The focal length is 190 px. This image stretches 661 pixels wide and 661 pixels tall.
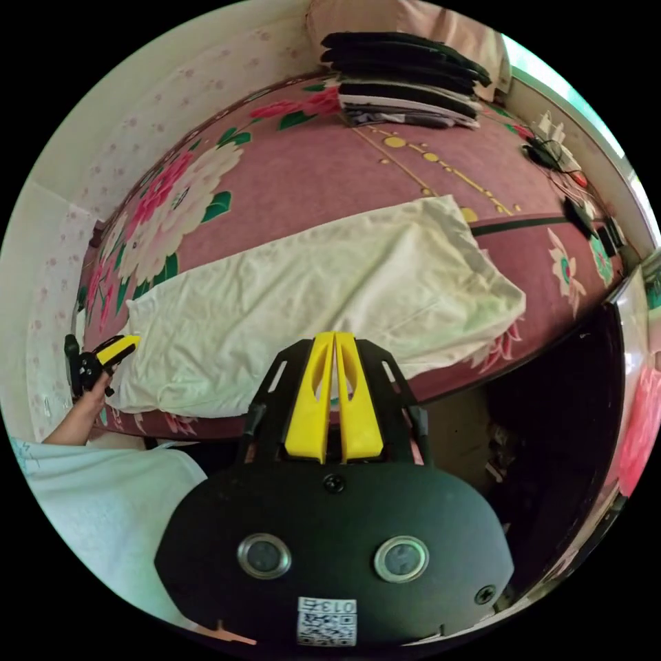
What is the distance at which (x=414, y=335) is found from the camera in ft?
0.948

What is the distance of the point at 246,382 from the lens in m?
0.342

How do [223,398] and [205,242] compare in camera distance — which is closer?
[223,398]

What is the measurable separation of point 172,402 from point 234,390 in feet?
0.637

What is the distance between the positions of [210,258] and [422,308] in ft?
1.654

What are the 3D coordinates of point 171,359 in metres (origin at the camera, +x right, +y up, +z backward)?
(-0.402, -0.053, -0.384)

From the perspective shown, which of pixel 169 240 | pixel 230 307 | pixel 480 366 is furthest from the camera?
pixel 169 240

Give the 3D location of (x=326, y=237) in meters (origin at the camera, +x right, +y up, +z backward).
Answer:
(-0.013, 0.192, -0.342)

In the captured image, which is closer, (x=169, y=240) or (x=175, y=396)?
(x=175, y=396)

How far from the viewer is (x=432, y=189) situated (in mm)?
332

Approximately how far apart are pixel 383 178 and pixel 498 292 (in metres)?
0.358

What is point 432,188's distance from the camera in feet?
1.089

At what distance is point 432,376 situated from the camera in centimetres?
30.6

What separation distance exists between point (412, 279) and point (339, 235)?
0.159m

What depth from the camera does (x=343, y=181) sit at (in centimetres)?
37.7

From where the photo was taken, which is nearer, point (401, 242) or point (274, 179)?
point (401, 242)

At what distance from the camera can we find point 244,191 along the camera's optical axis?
44.1cm

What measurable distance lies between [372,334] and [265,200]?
442 millimetres

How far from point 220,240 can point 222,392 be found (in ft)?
1.244

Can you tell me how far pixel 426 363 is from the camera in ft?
0.923

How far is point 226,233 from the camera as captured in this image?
1.388 ft

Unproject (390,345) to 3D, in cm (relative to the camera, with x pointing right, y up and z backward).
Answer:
(9.0, -1.2, -29.6)

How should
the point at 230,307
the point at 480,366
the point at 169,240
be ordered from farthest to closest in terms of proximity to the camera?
the point at 169,240, the point at 230,307, the point at 480,366
